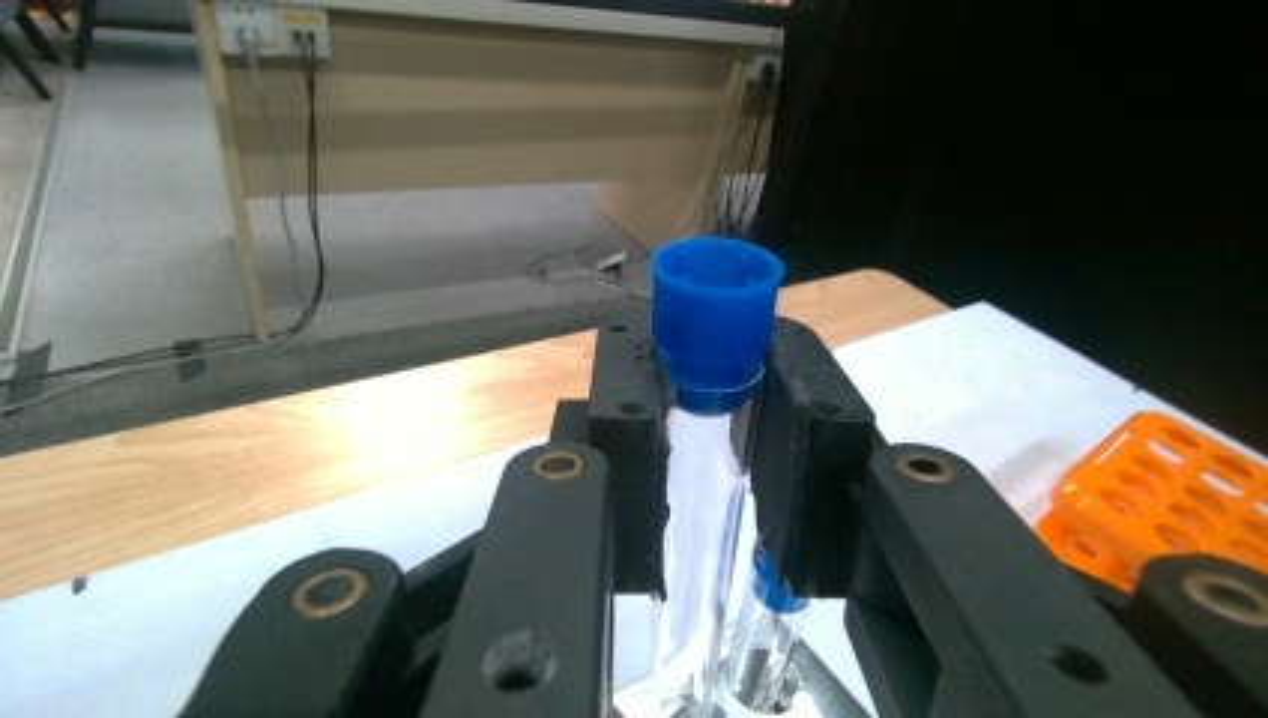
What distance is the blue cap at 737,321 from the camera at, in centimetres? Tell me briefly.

The blue cap at 737,321 sits 9.0 centimetres from the camera.

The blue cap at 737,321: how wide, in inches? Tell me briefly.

For the blue cap at 737,321, the width is 0.7 inches.

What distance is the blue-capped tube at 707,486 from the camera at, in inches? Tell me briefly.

Relative to the camera, the blue-capped tube at 707,486 sits at a depth of 3.9 inches.

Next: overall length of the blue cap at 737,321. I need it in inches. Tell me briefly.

Along its longest axis, the blue cap at 737,321 measures 1.1 inches.

